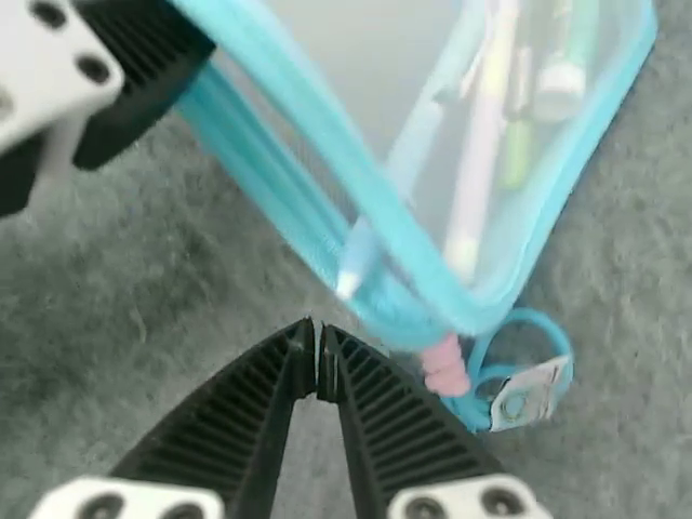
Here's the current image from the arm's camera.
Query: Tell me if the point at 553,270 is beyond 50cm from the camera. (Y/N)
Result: N.
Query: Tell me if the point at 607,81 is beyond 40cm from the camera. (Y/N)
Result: N.
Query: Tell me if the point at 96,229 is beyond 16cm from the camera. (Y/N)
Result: Y.
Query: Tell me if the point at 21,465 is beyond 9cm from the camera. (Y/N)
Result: Y.
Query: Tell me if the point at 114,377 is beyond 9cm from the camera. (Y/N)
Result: Y.
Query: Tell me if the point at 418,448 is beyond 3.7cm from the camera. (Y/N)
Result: Y.
